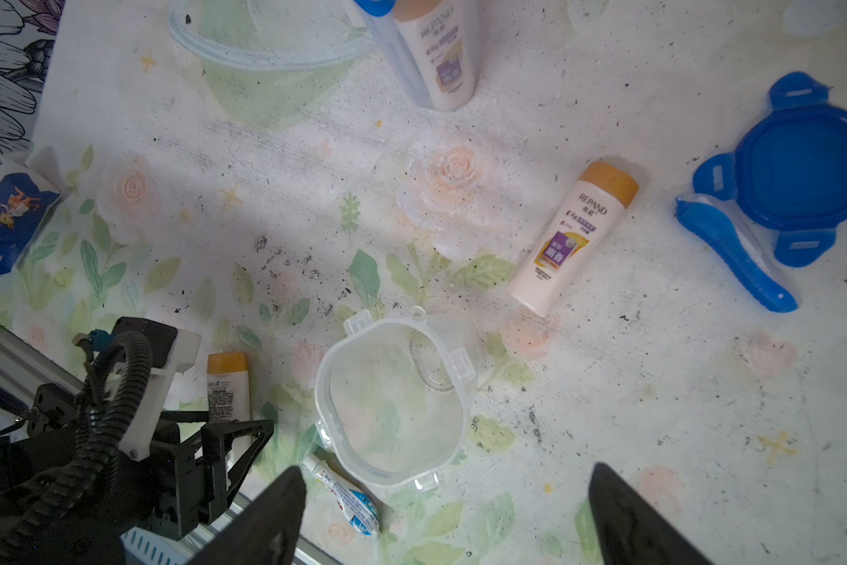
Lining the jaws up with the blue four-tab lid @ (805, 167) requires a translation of 26cm right and 6cm up.
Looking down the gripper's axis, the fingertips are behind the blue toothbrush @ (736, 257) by 16cm.
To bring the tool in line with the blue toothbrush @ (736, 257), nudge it right.
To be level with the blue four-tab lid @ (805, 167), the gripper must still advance 19cm.
